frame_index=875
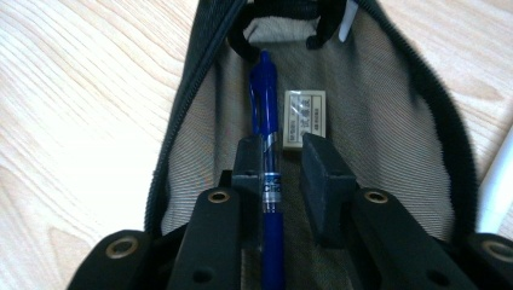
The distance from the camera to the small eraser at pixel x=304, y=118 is 5.6 inches.
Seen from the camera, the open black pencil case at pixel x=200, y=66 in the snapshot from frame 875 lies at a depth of 2.9 inches.
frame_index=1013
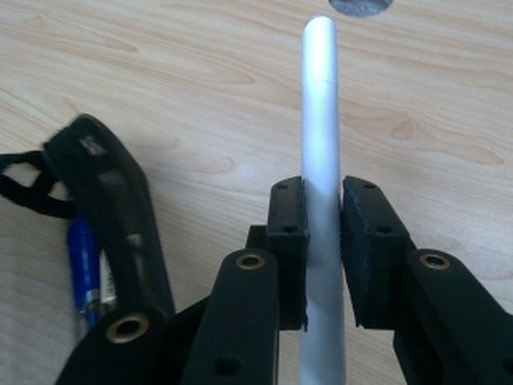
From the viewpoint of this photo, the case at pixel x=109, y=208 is 5.4 inches away.
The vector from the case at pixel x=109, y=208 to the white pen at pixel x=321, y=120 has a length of 3.4 inches.
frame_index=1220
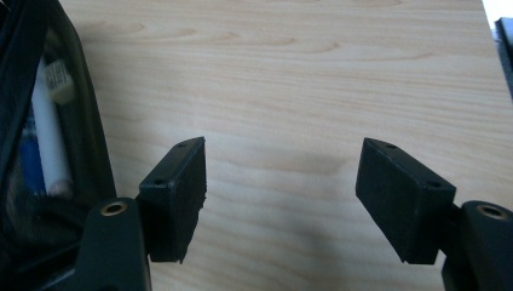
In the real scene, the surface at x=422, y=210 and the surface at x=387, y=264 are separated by 2.6 inches, point to point.
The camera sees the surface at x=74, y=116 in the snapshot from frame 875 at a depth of 6.7 inches.
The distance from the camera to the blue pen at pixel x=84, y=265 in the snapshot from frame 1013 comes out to 7.8 inches.
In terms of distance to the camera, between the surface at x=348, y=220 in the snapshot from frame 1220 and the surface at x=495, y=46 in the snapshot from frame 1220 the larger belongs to the surface at x=495, y=46 in the snapshot from frame 1220.
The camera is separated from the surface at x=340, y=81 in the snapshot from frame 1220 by 7.1 inches.
